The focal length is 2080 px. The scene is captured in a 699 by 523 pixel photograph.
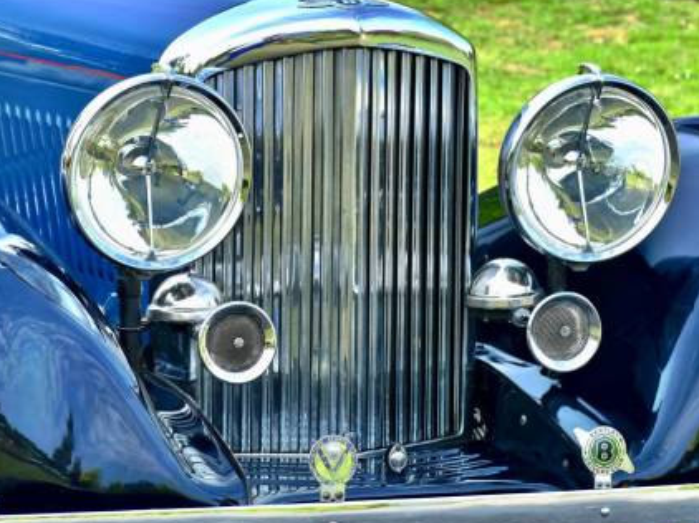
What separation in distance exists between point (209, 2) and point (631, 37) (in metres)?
9.57

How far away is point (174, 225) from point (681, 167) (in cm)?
119

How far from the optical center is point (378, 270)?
4.21m

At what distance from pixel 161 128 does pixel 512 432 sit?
100 cm

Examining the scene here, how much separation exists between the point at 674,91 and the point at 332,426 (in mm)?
7683

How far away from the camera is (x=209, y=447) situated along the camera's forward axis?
12.8 ft

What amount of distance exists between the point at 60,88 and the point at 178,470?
99 cm

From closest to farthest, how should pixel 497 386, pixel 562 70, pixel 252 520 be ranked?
pixel 252 520 → pixel 497 386 → pixel 562 70

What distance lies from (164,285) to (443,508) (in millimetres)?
713

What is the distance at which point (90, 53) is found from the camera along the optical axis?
423cm

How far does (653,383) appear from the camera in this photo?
4.19 m

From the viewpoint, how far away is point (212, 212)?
12.9 feet

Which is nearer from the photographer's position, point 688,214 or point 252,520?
point 252,520

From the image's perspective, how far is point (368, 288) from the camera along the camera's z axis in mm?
4210

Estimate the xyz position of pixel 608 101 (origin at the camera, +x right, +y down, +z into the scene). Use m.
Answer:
(0.52, -0.32, 4.24)

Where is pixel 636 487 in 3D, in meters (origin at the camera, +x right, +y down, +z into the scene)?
(0.53, 0.42, 3.95)

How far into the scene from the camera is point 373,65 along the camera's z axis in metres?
4.10

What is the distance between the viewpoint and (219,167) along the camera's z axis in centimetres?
391

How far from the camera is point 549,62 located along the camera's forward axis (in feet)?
41.1

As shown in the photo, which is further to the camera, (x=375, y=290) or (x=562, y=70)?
(x=562, y=70)

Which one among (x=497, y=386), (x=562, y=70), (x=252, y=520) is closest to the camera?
(x=252, y=520)

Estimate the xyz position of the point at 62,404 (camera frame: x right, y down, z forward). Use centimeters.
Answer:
(-51, 25, 366)
